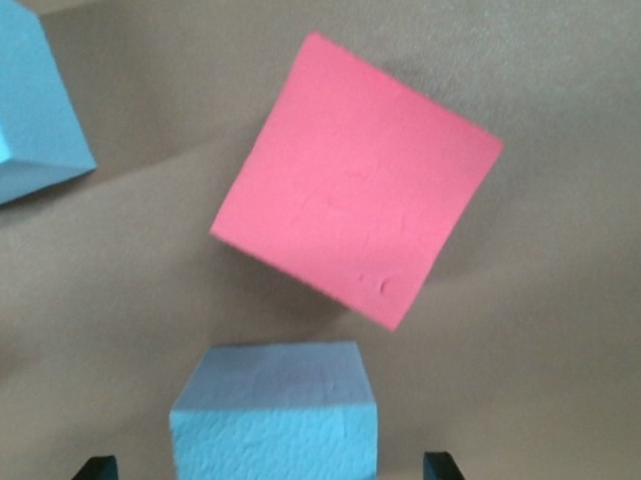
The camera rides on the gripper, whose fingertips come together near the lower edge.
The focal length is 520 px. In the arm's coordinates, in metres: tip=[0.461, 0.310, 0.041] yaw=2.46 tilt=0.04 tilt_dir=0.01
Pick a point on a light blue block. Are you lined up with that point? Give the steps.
Light blue block: pixel (273, 423)
Where the gripper would land: (271, 463)
Error right in the picture ≈ 0.002 m
Error up in the picture ≈ 0.018 m
Picture right, in the arm's axes = (cos(yaw), sin(yaw)) = (cos(2.46), sin(2.46)) = (-0.777, 0.630)
Picture up, in the arm's axes = (-sin(yaw), cos(yaw)) = (-0.630, -0.777)
Move = error right * picture right + error up * picture up = 0.002 * (-0.777, 0.630) + 0.018 * (-0.630, -0.777) = (-0.013, -0.013) m
New position = tip + move = (0.461, 0.310) + (-0.013, -0.013) = (0.448, 0.297) m
Length of the move = sqrt((-0.013)^2 + (-0.013)^2) = 0.018 m
Lined up (within 0.02 m)? 0.018 < 0.02, so yes
